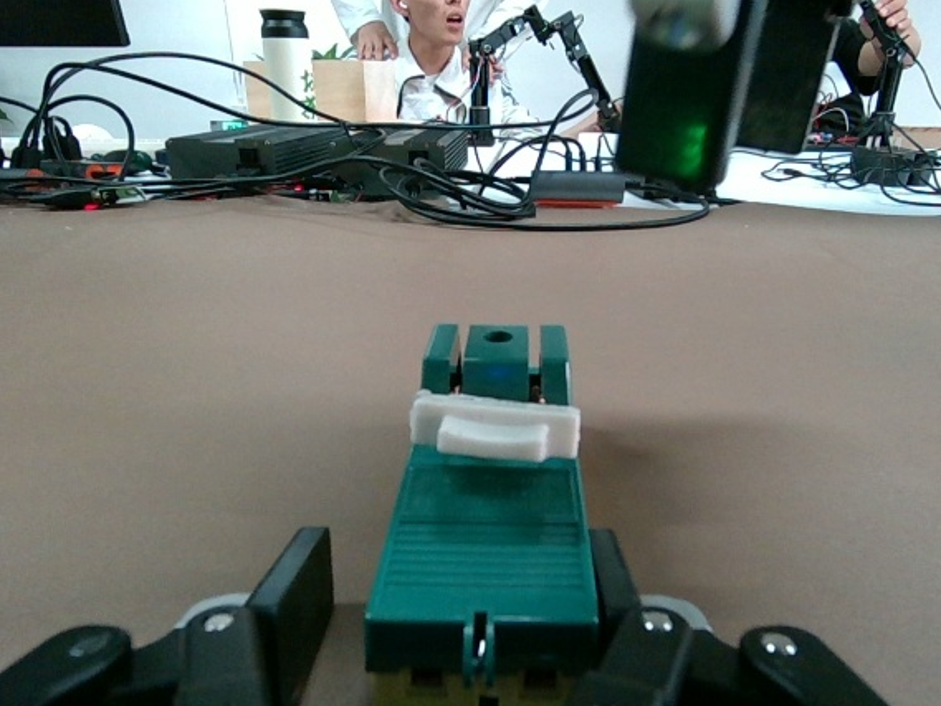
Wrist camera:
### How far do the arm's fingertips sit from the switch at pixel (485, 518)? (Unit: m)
0.034 metres

